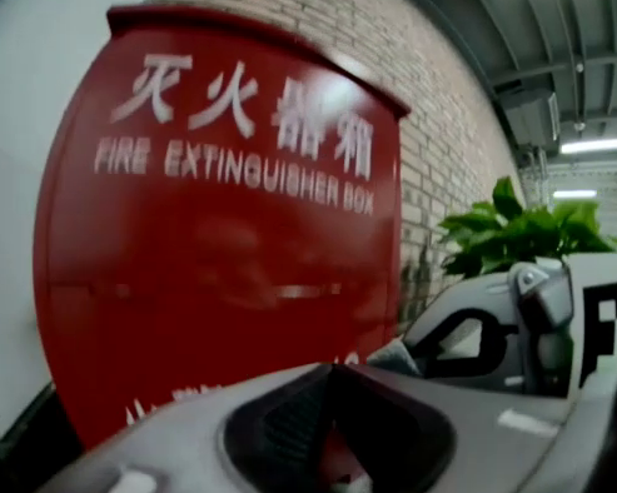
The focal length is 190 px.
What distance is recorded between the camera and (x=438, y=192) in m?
0.623

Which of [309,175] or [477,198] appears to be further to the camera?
[477,198]

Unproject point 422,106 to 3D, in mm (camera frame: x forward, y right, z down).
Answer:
(605, 438, -578)

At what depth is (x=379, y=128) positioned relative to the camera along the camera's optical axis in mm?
199

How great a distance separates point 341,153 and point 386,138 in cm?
8.0

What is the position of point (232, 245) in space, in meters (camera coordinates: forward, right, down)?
(0.129, -0.053, -0.001)

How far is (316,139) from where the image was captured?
0.523 ft

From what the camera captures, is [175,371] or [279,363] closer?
[175,371]

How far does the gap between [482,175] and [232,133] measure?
1.516 m

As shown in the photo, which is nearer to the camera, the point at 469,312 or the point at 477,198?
the point at 469,312

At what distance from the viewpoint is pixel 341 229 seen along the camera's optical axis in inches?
6.75

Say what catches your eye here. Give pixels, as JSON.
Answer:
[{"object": "brick wall", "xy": [417, 68]}, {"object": "green plant", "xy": [504, 235]}]

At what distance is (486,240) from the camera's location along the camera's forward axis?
271 millimetres

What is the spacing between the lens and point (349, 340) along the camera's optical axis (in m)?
0.176

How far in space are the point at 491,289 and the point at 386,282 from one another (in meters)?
0.113

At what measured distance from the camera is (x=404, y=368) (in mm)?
111

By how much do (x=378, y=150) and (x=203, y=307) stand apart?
0.226 m

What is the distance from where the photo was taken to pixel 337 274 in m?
0.169
